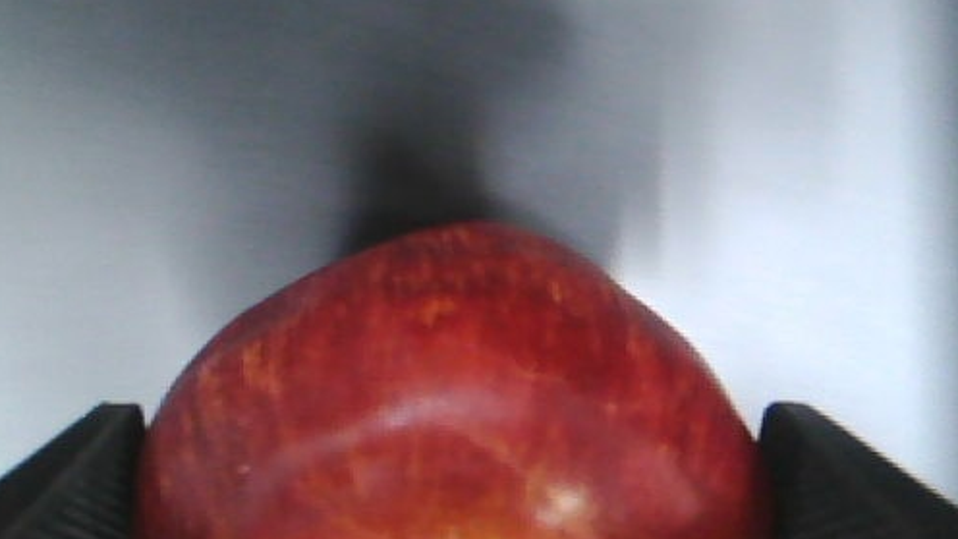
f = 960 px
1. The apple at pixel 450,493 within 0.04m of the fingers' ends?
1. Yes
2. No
1
